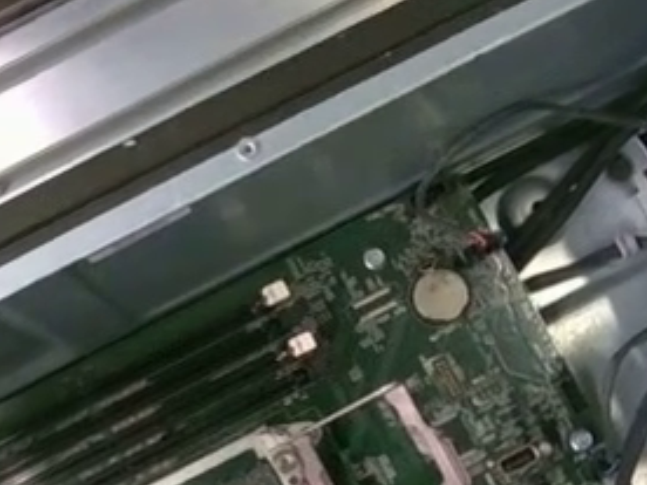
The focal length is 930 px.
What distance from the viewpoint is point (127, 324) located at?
33.0 cm

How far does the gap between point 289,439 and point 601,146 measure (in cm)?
16.3

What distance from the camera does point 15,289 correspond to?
0.196 metres

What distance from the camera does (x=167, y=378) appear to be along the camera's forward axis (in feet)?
1.104

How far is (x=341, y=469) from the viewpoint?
13.17 inches

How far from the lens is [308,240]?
1.149 feet

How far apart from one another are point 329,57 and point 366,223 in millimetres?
150

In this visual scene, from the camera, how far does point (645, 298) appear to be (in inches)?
14.53

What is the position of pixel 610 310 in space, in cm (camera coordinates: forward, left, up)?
(36.7, -11.0, -2.7)

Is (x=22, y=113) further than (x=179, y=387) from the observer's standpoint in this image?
Yes

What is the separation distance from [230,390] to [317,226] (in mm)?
68

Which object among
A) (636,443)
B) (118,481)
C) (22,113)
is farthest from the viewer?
(22,113)

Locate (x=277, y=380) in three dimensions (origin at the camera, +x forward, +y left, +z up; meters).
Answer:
(0.338, 0.017, -0.051)

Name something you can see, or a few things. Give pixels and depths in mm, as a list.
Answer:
- cpu cover [444, 451]: 337 mm

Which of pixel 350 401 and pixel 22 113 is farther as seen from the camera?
pixel 22 113

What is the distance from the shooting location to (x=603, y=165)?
36.9 centimetres

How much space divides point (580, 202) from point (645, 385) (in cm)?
7.4

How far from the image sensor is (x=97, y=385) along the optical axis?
1.099ft
